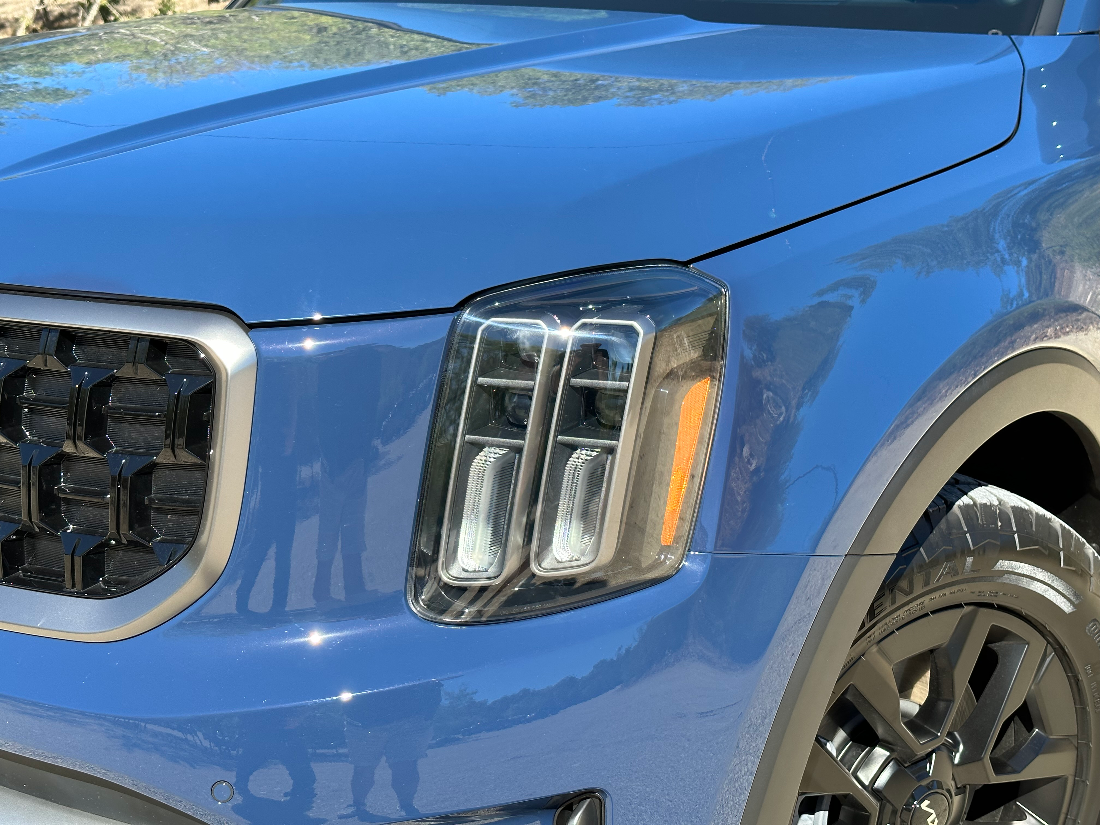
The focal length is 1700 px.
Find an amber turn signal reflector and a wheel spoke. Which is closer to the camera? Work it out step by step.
Amber turn signal reflector: at (683, 456), depth ≈ 166.5 cm
Wheel spoke: at (998, 683), depth ≈ 209.2 cm
Compare the depths: 166.5 < 209.2
Closer: amber turn signal reflector
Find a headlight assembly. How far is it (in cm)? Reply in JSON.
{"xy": [568, 444], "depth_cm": 165.5}
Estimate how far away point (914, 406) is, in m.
1.76
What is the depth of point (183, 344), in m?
1.67
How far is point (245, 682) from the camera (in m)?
1.62
